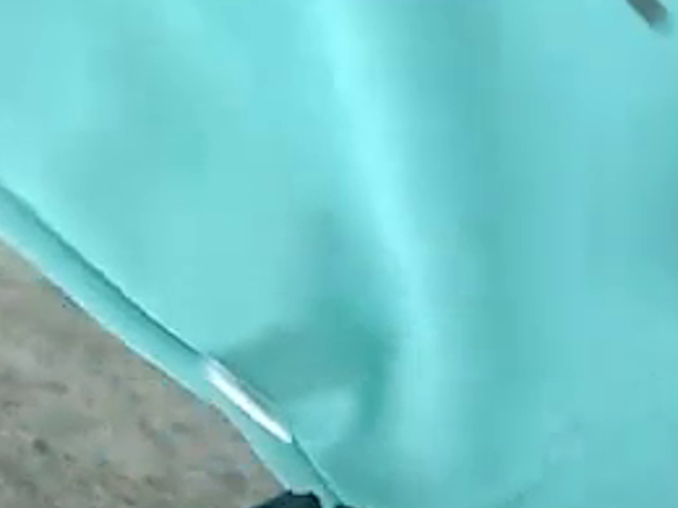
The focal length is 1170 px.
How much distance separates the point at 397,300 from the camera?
168 mm

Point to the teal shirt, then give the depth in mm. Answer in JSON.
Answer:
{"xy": [561, 157], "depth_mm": 154}

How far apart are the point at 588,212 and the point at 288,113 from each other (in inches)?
1.72

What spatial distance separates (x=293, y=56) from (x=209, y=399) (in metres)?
0.06

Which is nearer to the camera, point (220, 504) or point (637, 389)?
point (637, 389)

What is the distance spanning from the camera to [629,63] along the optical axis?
5.97 inches

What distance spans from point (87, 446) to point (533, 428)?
8.6 centimetres

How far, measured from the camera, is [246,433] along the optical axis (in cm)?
19.2

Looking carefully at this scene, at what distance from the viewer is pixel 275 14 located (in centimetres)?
16.1

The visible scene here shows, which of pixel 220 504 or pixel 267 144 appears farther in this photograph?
pixel 220 504

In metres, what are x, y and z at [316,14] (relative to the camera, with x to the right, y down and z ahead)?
(-0.003, -0.032, 0.158)

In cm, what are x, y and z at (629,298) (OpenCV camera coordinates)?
(4.1, 0.6, 16.2)

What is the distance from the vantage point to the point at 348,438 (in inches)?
7.09

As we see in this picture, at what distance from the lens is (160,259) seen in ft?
0.60

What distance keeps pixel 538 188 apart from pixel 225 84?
0.152ft

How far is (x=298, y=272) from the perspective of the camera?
174mm

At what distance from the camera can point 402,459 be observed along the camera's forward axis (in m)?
0.18

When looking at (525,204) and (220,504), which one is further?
(220,504)
